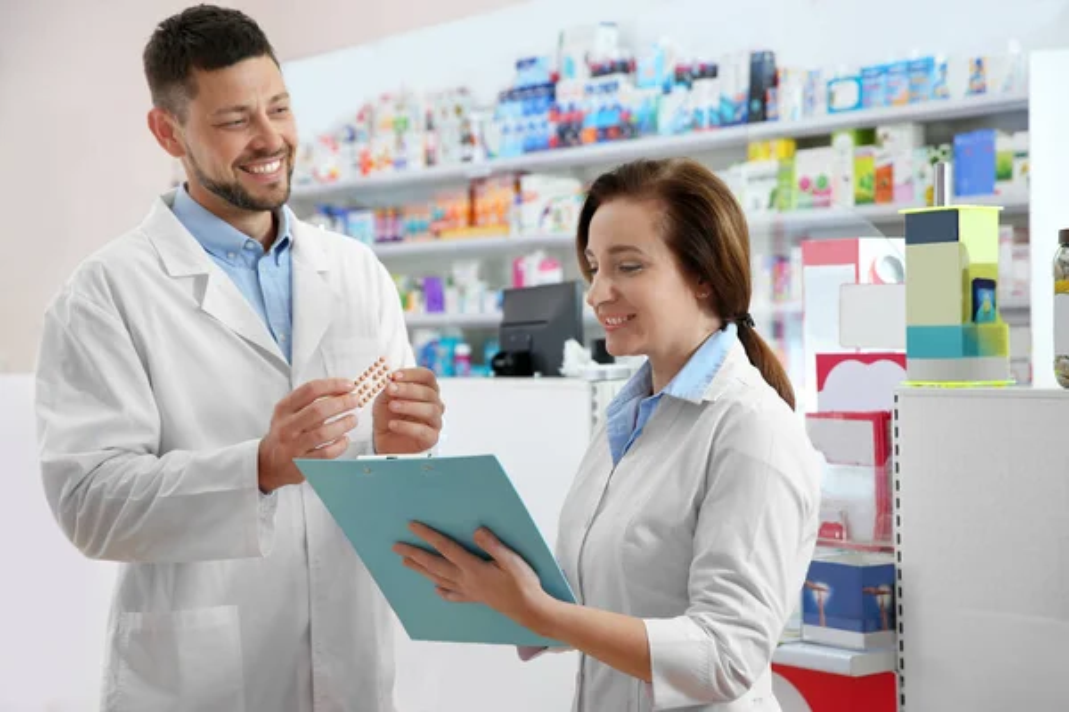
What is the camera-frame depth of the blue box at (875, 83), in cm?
552.7
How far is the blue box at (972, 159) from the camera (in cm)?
518.8
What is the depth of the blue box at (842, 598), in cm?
227.7
